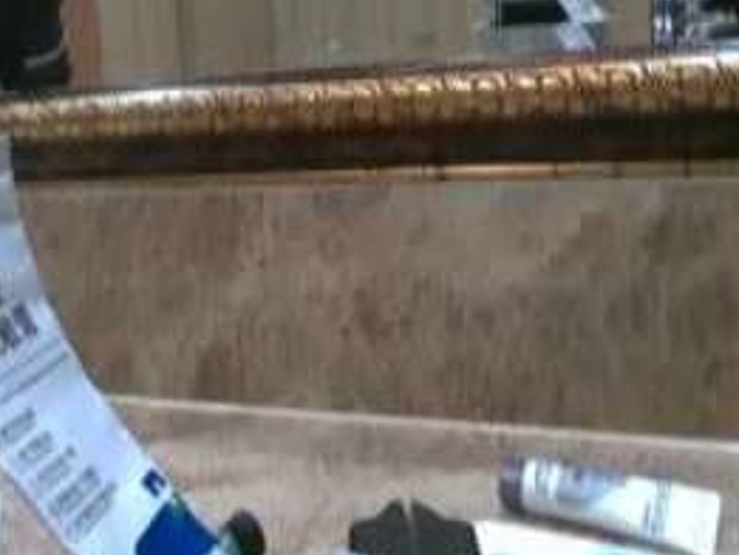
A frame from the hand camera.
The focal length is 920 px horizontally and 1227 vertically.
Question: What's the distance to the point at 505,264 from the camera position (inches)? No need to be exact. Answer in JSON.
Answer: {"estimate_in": 23}

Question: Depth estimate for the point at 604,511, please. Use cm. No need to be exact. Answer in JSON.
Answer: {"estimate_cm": 49}

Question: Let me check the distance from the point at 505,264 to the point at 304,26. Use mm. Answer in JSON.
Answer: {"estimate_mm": 2398}

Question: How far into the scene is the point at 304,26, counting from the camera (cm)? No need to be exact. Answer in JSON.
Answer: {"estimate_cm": 288}

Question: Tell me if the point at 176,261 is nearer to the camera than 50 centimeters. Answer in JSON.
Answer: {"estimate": false}

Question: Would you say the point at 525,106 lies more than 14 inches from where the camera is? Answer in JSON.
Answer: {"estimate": true}

